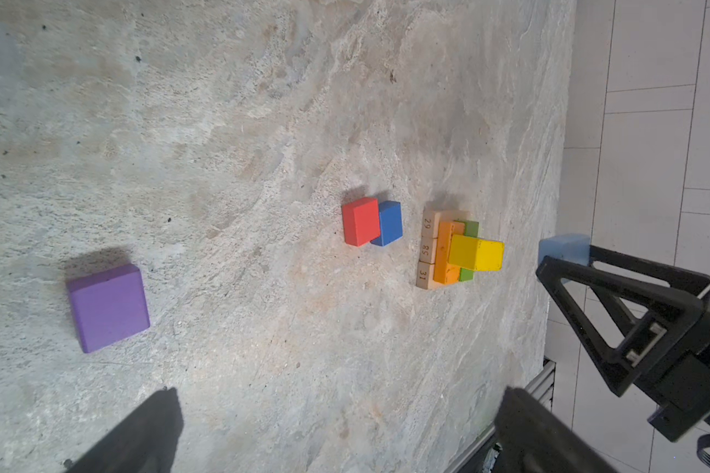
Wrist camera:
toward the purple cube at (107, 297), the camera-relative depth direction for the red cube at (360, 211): closer
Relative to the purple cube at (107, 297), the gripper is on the right.
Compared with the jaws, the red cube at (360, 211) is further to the right in the image.
